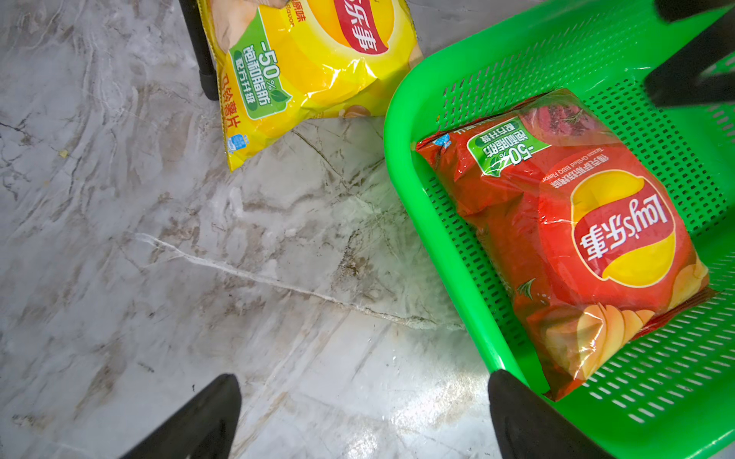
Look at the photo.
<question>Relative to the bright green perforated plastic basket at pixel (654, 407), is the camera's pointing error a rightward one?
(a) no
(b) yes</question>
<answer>(a)</answer>
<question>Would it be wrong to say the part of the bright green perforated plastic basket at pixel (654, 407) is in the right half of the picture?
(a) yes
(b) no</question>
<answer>(b)</answer>
